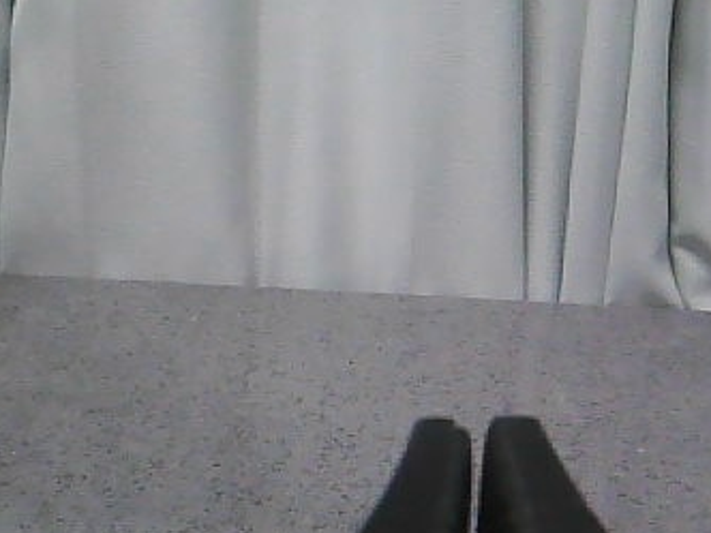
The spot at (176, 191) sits 30.2 in from the camera.
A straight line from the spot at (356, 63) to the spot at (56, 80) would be 7.9 in long.
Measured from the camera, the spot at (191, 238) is 30.7 in away.
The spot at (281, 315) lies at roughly 29.3 in from the camera.
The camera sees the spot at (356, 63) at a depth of 28.5 in.
